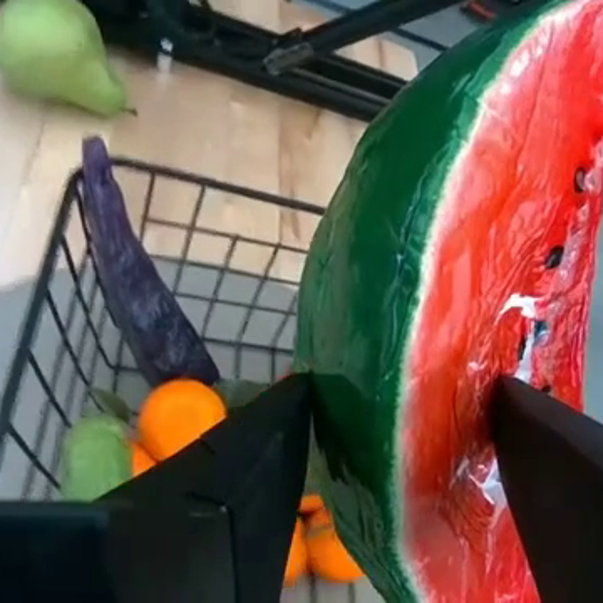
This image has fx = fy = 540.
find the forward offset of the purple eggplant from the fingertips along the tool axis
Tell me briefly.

Roughly 17.6 cm.

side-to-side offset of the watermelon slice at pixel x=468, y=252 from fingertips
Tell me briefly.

Something like 0.8 cm right.

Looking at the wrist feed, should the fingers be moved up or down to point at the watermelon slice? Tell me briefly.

Up, as the camera sees it.

